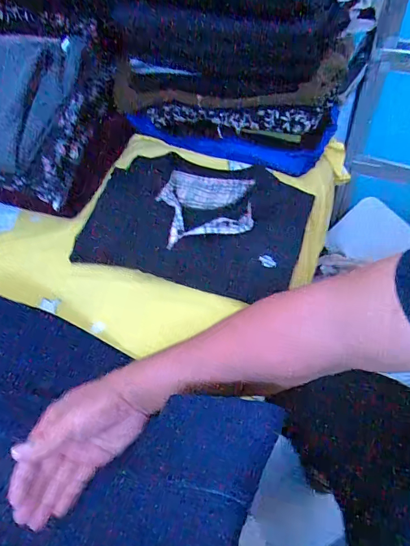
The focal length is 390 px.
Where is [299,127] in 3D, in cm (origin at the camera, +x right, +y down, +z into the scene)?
(15.7, -24.3, 65.0)

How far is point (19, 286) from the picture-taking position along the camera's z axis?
1.927 ft

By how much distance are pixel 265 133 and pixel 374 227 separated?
2.032ft

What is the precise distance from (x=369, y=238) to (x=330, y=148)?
49.4cm

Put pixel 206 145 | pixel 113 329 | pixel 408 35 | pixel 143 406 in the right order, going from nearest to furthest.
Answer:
pixel 143 406
pixel 113 329
pixel 408 35
pixel 206 145

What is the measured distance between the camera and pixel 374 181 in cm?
100.2

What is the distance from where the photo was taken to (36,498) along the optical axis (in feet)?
1.28

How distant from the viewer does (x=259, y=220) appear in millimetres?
643

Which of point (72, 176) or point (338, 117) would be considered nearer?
point (72, 176)

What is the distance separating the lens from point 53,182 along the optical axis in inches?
24.14

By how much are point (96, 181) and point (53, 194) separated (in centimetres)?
8.1

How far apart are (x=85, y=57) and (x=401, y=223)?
94.2 cm

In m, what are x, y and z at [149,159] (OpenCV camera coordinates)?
(-0.101, -0.205, 0.707)

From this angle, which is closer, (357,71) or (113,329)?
(113,329)

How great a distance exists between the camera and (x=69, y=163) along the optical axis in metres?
0.63

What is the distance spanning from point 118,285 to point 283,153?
15.53 inches

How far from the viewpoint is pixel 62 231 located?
0.64 meters

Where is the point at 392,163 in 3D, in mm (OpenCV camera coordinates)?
(489, -286, 1018)

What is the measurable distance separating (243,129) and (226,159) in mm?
60

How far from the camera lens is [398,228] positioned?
114.7 centimetres

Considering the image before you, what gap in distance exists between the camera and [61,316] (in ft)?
1.80

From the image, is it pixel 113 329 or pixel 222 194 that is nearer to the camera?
pixel 113 329

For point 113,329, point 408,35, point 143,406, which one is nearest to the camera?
point 143,406
